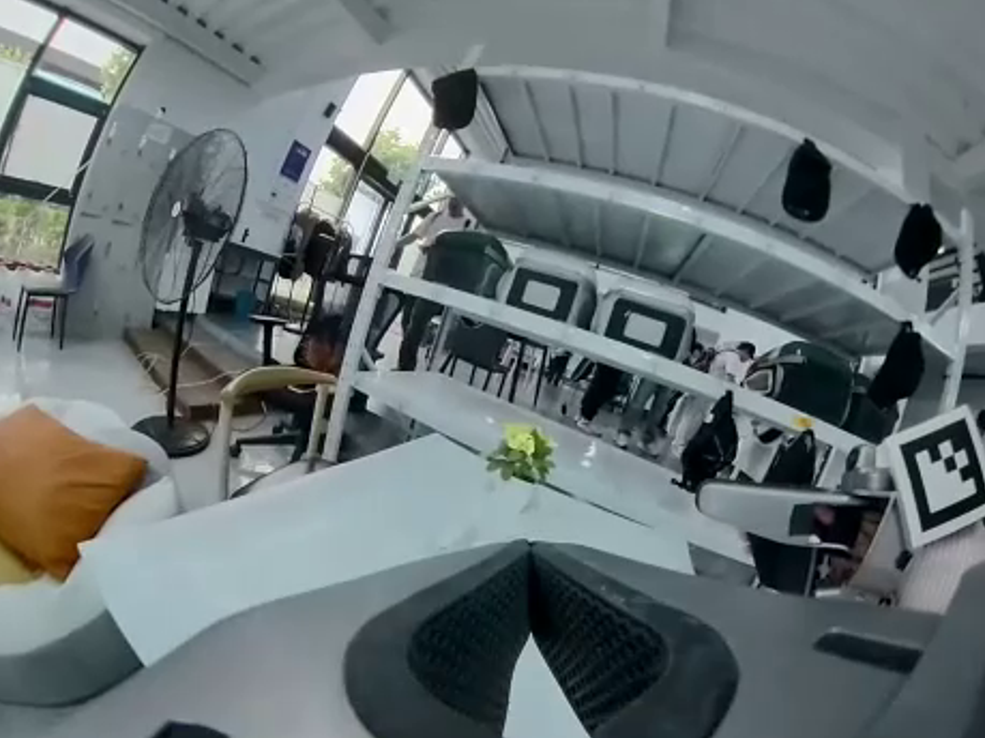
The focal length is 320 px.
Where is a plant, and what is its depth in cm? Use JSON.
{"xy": [520, 453], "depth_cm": 54.1}
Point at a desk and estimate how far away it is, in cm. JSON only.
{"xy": [301, 522], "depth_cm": 33.6}
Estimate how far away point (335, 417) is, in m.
1.07
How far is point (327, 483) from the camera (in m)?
0.43
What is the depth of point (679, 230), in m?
0.87
